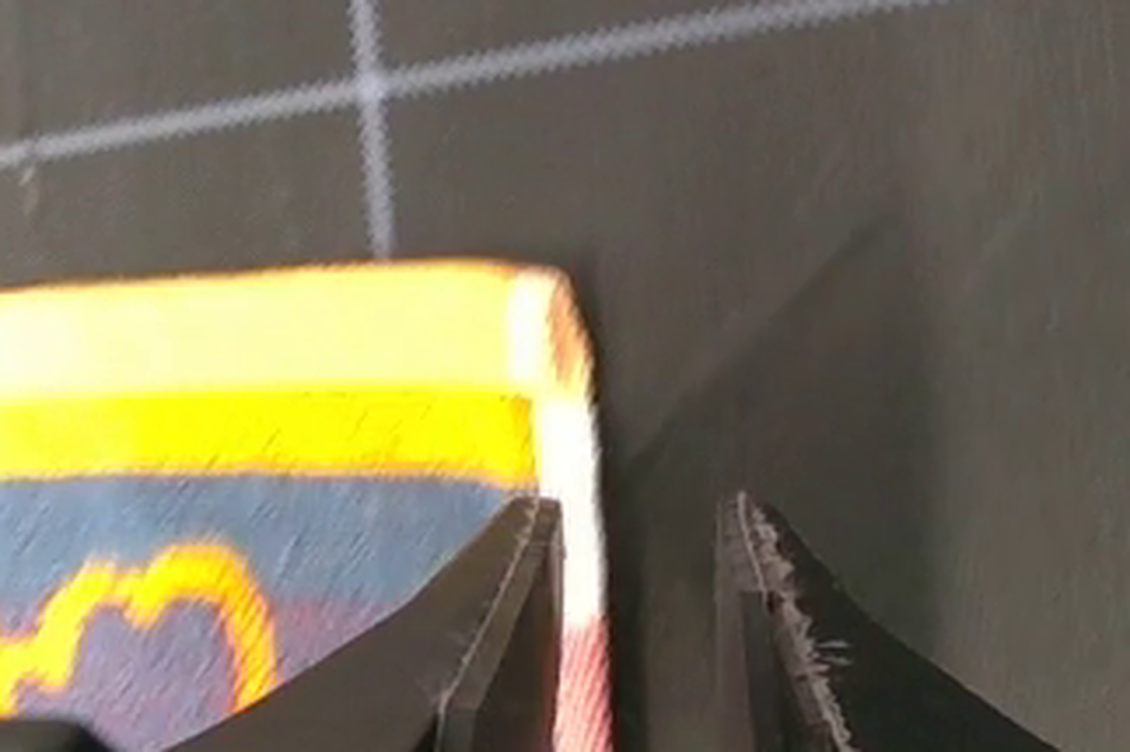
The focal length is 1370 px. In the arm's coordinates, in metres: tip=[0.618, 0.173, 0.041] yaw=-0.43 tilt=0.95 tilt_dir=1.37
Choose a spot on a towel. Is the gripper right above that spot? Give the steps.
Towel: pixel (113, 508)
Where the gripper would land: (672, 532)
Offset right in the picture ≈ -0.076 m
Offset up in the picture ≈ 0.001 m
Picture right, in the arm's axes = (cos(yaw), sin(yaw)) = (cos(-0.43), sin(-0.43)) = (0.909, -0.417)
Picture up, in the arm's axes = (-sin(yaw), cos(yaw)) = (0.417, 0.909)
Move = offset right · picture right + offset up · picture up = -0.076 · (0.909, -0.417) + 0.001 · (0.417, 0.909) = (-0.069, 0.033) m
New position = tip + move = (0.618, 0.173) + (-0.069, 0.033) = (0.549, 0.206) m
Length of the move = √((-0.069)² + 0.033²) = 0.076 m
Lined up (within 0.02 m)? 0.076 ≥ 0.02, so no
